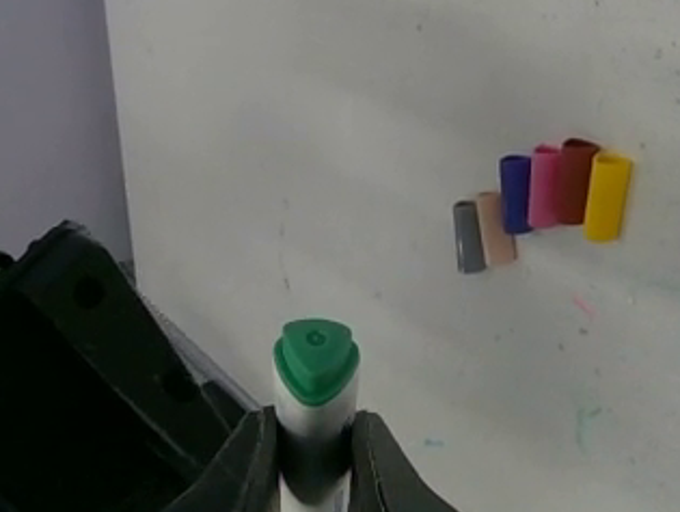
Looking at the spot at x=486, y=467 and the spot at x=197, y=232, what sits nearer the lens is the spot at x=486, y=467.
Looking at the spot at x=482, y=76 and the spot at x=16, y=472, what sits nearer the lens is the spot at x=16, y=472.
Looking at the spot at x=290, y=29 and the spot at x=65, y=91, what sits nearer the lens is the spot at x=290, y=29.
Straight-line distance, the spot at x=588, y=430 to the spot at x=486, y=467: 7.7 centimeters.
